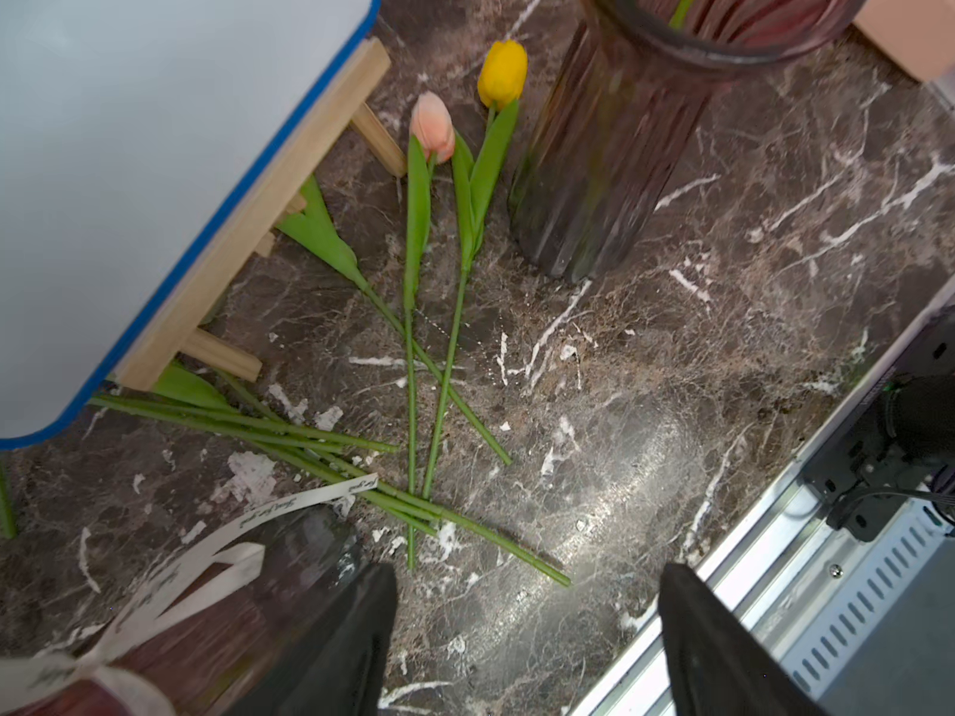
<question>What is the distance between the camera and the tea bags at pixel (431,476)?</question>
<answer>not found</answer>
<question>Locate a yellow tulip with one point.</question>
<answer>(503,70)</answer>
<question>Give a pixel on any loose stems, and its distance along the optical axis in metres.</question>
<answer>(313,441), 0.292 metres</answer>
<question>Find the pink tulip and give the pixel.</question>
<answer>(431,127)</answer>
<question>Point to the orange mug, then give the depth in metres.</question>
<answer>no orange mug in view</answer>
